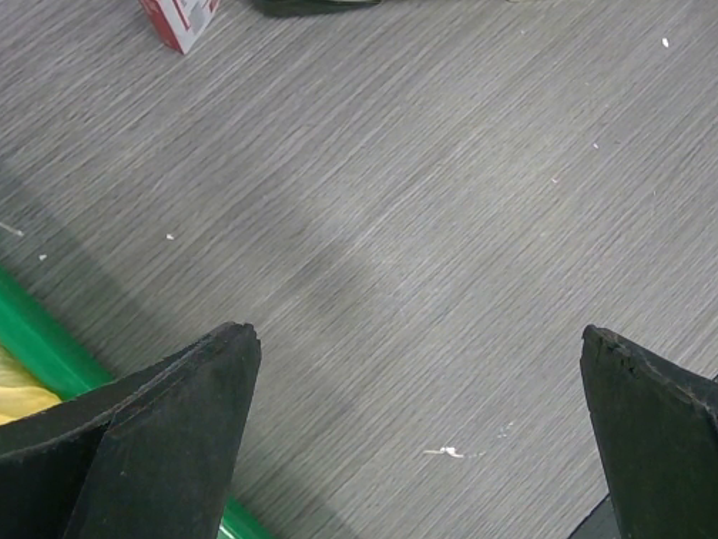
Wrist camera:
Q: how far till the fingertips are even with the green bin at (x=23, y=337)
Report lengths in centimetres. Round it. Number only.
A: 3
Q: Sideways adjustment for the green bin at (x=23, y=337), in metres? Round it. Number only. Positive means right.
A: -0.15
